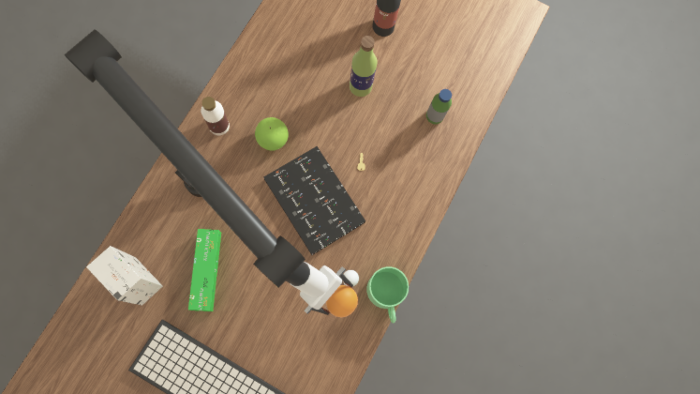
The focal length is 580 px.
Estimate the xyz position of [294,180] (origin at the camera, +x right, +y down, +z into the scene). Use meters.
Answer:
(-0.136, -0.041, 1.427)

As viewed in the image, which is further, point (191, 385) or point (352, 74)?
point (352, 74)

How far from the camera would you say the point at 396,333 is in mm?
2112

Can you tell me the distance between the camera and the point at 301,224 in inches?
55.15

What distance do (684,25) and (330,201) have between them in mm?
2006

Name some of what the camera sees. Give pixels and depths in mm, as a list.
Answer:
- keyboard (221, 388): 1304 mm
- box (124, 276): 1201 mm
- bottle (215, 116): 1361 mm

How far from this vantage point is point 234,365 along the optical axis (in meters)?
1.320

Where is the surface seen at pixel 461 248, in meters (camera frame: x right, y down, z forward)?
(0.428, 0.196, 2.202)

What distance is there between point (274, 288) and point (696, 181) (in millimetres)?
1875

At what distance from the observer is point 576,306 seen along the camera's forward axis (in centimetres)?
217.0

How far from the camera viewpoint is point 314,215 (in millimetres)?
1408

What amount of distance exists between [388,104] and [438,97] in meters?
0.159

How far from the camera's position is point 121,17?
236.2 centimetres

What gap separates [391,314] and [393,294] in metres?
0.080

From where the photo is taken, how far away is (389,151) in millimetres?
1479

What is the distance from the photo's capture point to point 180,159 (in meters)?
0.931
